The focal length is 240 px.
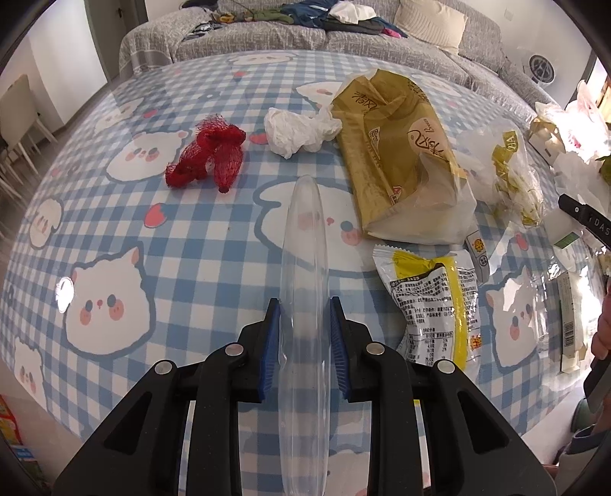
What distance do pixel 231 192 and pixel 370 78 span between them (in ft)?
0.523

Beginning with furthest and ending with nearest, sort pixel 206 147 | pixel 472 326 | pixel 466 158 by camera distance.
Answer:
pixel 466 158, pixel 206 147, pixel 472 326

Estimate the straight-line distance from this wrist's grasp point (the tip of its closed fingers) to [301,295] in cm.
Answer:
1.0

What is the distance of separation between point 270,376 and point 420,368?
0.176 feet

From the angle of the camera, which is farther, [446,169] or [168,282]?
[168,282]

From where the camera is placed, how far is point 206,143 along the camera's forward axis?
15.6cm

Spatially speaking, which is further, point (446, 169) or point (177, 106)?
point (177, 106)

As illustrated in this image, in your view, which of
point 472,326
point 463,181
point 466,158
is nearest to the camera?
point 463,181

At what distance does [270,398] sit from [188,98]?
342mm

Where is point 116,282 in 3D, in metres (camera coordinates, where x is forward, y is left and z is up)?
(0.132, 0.137, -0.023)

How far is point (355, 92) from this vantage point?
0.175 meters

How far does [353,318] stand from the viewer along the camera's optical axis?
0.132m

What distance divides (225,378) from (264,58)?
0.455m

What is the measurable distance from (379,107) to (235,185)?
136 mm

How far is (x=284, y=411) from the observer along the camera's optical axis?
0.107m

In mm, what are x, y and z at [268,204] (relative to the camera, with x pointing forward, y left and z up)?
(164, 25, 33)

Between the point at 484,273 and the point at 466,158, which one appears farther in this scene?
the point at 466,158

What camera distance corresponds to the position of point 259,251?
0.486ft

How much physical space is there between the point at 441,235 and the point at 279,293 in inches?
4.32

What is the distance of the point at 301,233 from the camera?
0.498ft

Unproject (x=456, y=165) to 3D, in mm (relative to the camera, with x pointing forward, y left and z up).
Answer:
(92, -75, 42)

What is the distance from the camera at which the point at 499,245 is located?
16.1cm

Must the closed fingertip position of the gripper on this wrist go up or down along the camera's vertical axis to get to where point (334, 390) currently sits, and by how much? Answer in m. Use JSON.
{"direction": "down", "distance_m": 0.043}

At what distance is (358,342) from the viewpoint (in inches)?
3.18

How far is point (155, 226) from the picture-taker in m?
0.153

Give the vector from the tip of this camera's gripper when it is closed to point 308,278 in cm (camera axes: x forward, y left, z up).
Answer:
(0.8, -0.3, 1.8)

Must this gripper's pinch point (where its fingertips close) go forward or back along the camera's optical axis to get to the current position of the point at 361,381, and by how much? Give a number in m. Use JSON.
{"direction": "back", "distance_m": 0.067}
